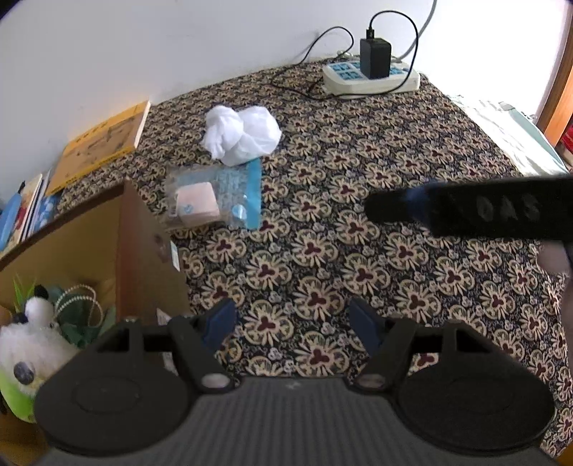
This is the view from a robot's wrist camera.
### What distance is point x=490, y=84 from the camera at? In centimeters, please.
60.5 cm

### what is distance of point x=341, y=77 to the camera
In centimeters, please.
37.9 cm

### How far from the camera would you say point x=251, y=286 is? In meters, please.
0.243 m

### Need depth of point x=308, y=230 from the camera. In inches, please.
10.6 in

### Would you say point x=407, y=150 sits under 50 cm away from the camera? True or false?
true

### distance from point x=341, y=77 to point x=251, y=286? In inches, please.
14.1 in

